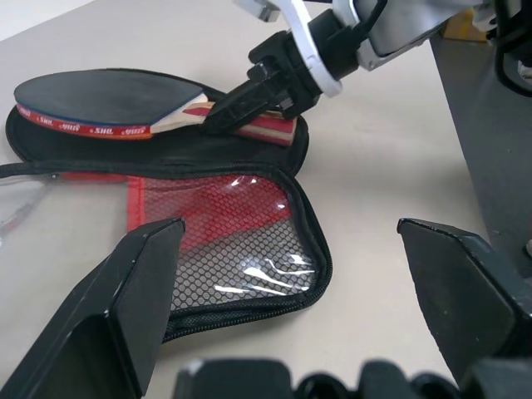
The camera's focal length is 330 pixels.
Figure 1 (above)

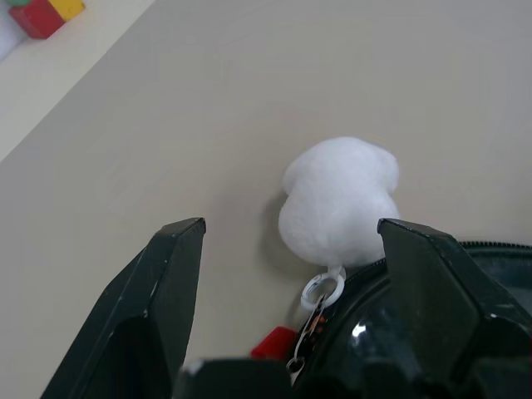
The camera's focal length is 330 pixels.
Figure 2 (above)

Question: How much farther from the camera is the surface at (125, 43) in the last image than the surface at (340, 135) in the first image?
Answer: 9.2 cm

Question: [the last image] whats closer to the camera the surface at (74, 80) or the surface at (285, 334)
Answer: the surface at (285, 334)

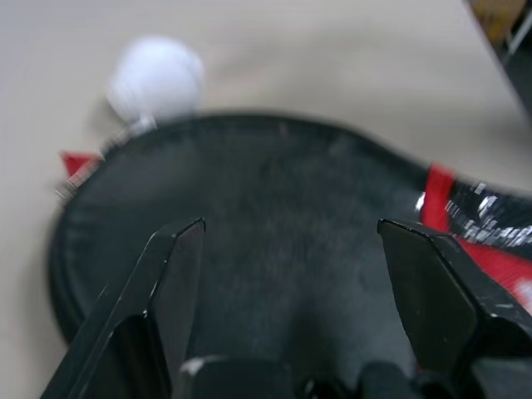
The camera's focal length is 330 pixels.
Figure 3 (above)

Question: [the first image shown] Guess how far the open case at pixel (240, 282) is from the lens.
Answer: 19.0 cm

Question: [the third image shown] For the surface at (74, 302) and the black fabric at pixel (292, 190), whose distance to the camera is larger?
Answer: the black fabric at pixel (292, 190)

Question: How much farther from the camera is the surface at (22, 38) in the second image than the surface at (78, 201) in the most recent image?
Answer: 33.1 cm

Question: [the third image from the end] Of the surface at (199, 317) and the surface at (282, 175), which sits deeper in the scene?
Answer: the surface at (282, 175)

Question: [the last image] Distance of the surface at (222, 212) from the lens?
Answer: 16.5 cm

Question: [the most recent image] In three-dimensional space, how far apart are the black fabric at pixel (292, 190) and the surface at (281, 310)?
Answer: 6.9 cm

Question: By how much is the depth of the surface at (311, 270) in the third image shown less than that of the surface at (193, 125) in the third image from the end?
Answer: 13.9 cm

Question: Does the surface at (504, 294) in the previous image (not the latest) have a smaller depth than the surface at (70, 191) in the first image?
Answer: yes

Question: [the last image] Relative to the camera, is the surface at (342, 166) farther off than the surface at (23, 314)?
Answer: yes

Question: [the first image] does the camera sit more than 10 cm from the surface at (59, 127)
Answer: yes

